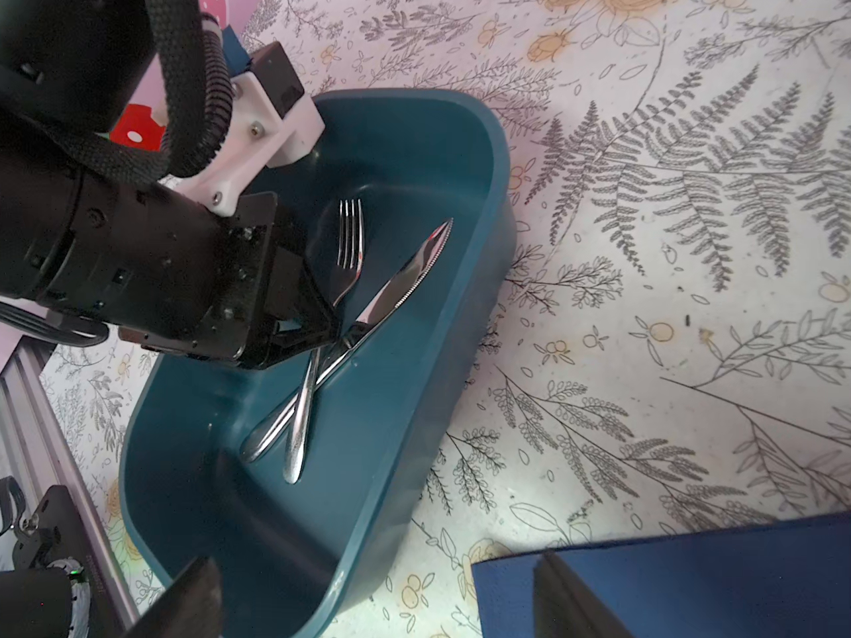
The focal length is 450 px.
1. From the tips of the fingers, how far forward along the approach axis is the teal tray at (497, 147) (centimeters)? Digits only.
12.9
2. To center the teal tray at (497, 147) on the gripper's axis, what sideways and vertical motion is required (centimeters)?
right 5.1, then up 6.8
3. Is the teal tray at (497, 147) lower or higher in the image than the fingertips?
higher
